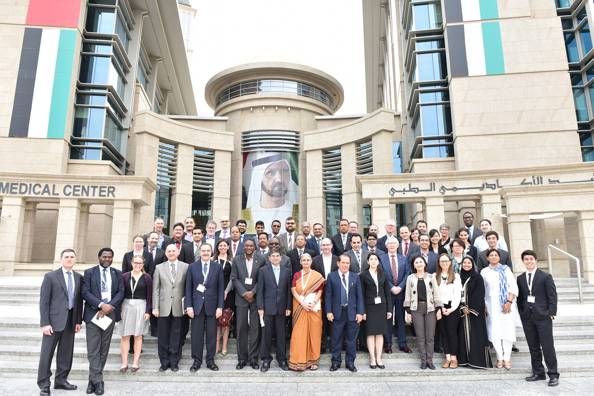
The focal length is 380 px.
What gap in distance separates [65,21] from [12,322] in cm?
1886

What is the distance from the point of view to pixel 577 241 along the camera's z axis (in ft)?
58.7

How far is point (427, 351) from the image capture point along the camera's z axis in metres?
6.16

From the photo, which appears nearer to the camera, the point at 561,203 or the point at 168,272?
the point at 168,272

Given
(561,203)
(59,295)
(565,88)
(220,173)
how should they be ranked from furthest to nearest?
(220,173), (565,88), (561,203), (59,295)

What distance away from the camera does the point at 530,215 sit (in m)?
14.1

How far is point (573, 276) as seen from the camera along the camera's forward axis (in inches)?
641

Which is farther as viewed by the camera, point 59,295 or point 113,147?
point 113,147

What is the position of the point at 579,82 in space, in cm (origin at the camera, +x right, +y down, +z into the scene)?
(1641, -673, 2203)

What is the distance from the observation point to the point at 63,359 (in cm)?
548

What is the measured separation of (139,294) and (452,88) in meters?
19.2

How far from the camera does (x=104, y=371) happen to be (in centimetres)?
589

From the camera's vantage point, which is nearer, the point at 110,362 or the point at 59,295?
the point at 59,295

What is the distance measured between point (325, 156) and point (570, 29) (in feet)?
52.9

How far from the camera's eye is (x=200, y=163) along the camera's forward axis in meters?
25.0

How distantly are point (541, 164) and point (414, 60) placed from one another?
9.37m

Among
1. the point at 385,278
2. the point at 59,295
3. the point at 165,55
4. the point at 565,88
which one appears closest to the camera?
the point at 59,295

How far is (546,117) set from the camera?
18.9 metres

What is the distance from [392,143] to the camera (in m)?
22.7

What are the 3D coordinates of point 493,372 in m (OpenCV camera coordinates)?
(3.04, 2.70, 5.85)

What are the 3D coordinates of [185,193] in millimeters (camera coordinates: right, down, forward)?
(-7025, -281, 23797)

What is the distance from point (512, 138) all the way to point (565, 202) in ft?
20.3

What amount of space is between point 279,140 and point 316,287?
21.0m
